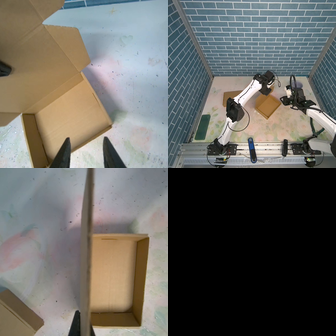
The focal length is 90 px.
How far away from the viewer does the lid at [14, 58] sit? 0.135 m
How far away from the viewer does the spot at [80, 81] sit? 0.278 m
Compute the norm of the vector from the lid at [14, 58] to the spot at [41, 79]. 0.063 m
